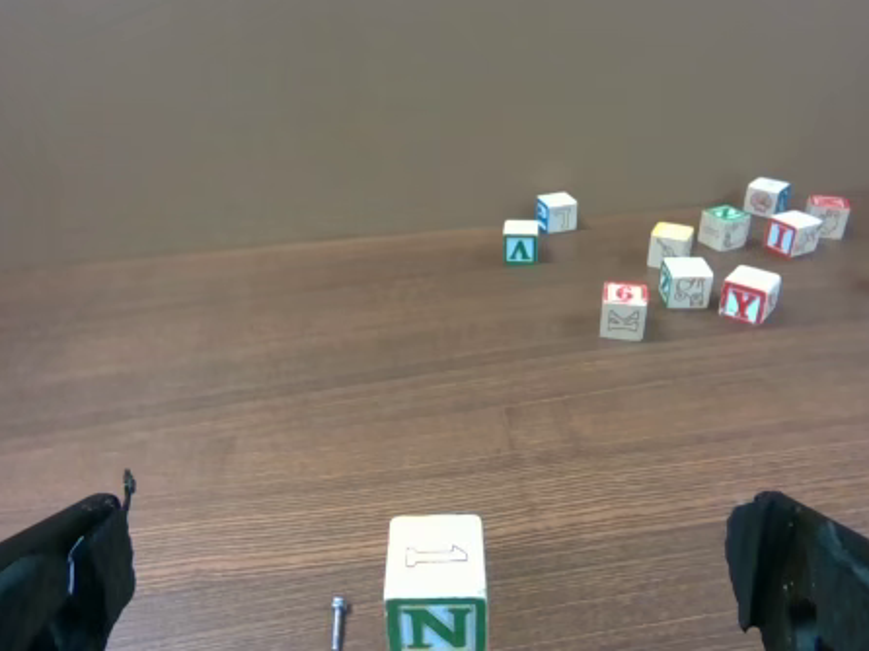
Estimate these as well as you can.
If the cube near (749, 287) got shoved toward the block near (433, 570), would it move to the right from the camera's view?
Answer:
no
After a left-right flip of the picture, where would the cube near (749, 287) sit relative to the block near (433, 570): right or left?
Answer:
left
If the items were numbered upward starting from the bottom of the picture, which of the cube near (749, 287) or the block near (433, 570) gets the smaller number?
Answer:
the block
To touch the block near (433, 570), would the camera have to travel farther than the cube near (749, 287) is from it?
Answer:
no
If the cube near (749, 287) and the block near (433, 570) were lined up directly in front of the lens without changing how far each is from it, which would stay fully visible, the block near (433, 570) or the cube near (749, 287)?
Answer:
the block
